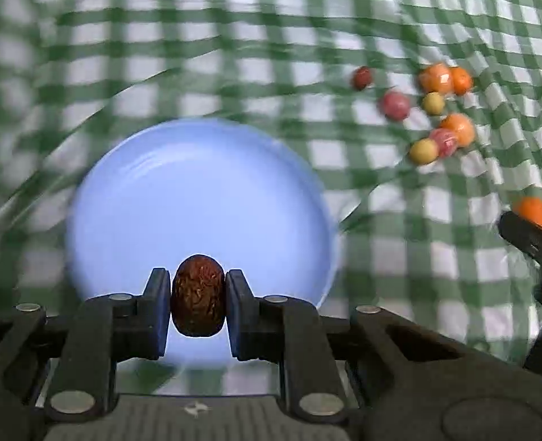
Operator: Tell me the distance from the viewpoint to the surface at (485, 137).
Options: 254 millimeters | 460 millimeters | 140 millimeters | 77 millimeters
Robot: 460 millimeters
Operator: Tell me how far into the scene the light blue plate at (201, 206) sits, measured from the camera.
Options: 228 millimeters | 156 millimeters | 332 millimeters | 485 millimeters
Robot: 332 millimeters
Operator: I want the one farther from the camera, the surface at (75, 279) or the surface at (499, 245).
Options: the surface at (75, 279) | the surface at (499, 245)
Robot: the surface at (499, 245)
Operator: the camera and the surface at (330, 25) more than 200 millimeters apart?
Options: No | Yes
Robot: Yes
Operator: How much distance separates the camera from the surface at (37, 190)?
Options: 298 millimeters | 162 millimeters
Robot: 298 millimeters
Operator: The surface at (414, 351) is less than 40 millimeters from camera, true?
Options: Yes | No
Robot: No
